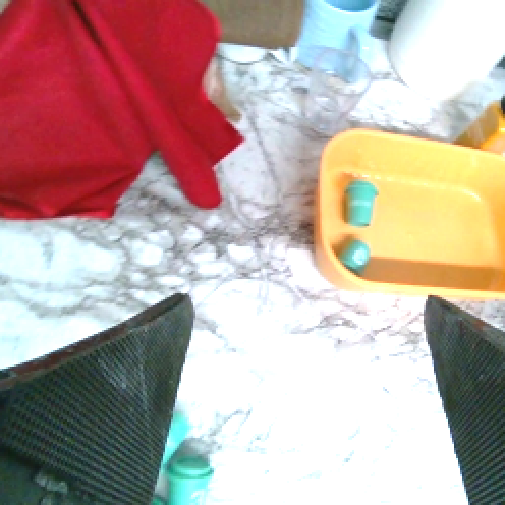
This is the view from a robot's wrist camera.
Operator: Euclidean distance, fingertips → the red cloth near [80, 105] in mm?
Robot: Roughly 308 millimeters.
